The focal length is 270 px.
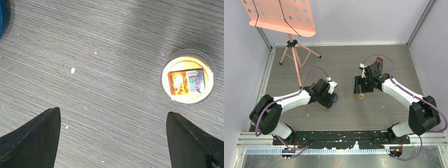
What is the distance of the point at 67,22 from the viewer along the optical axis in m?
0.23

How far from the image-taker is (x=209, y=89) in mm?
193

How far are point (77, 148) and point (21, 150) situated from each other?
7.45 inches

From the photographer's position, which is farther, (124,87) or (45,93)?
(45,93)

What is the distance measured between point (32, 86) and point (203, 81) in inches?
6.42

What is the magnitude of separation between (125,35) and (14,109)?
0.493ft

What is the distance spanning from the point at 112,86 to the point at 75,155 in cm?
9.4

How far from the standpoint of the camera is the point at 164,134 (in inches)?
9.31

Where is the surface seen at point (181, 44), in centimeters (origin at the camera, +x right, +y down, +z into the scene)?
(5.2, -2.9, 20.3)

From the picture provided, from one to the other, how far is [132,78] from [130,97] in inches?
0.72

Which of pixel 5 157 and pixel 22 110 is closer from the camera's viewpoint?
pixel 5 157

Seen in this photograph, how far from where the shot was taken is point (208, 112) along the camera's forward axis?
0.21 m

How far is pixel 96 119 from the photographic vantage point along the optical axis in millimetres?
257

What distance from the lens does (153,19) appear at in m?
0.20

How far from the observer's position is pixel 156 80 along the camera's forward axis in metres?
0.22

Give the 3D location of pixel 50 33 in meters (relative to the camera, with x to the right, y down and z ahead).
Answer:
(-0.053, -0.044, 0.239)

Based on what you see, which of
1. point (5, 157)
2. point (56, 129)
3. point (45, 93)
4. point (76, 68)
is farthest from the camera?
point (45, 93)

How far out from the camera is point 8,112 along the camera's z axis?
0.29m

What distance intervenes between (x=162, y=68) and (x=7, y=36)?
14.8 cm

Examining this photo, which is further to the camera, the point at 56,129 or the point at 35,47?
the point at 35,47

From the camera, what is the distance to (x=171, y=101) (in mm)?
223

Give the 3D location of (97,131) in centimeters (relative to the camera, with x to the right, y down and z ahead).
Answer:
(-1.4, 4.5, 26.1)

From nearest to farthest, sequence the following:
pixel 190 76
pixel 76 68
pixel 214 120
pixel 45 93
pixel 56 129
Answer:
1. pixel 56 129
2. pixel 190 76
3. pixel 214 120
4. pixel 76 68
5. pixel 45 93
